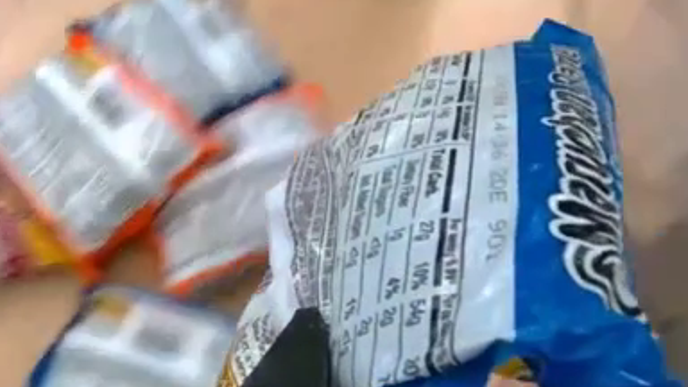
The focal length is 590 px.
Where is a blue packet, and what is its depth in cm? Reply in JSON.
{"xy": [447, 210], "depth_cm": 8.9}
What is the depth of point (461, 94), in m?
0.11
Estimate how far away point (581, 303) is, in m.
0.07
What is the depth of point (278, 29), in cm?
45.0
